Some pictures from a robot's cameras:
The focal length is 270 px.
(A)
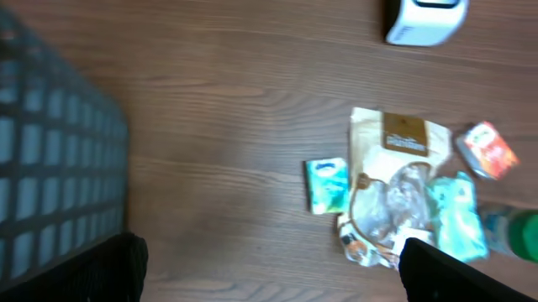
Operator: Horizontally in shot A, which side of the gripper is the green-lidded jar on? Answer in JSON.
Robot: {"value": "right"}
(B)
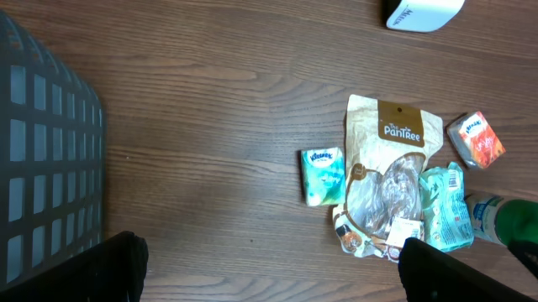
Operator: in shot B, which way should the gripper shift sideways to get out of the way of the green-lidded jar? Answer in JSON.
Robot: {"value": "left"}
